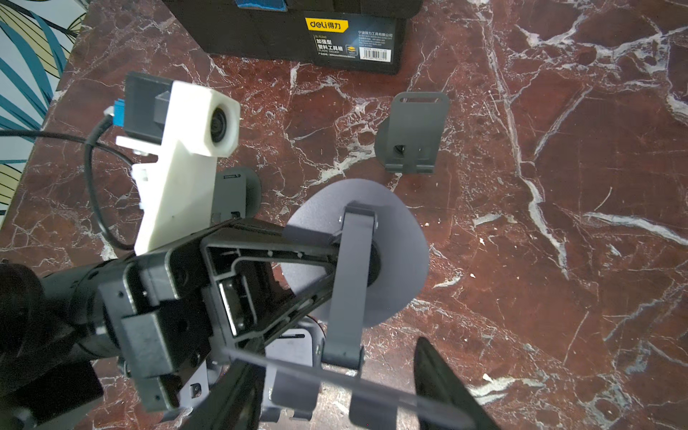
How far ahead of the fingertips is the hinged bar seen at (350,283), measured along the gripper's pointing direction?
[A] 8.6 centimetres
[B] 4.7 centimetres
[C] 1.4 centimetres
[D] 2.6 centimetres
[D] 2.6 centimetres
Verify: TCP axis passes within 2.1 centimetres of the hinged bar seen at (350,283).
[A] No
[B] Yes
[B] Yes
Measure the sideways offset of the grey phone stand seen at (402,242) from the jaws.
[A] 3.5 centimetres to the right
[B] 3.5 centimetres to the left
[A] 3.5 centimetres to the right
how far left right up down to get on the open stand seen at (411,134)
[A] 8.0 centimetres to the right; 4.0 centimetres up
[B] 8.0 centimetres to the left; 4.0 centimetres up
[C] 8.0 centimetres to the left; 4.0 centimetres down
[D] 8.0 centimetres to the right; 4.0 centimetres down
[A] 8.0 centimetres to the right; 4.0 centimetres up
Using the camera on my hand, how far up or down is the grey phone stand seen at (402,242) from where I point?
1.2 centimetres up
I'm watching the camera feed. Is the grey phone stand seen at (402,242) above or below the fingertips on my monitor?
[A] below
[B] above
[B] above
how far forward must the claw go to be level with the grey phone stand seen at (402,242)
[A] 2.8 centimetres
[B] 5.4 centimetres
[B] 5.4 centimetres
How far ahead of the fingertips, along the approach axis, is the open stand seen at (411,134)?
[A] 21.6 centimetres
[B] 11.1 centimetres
[A] 21.6 centimetres
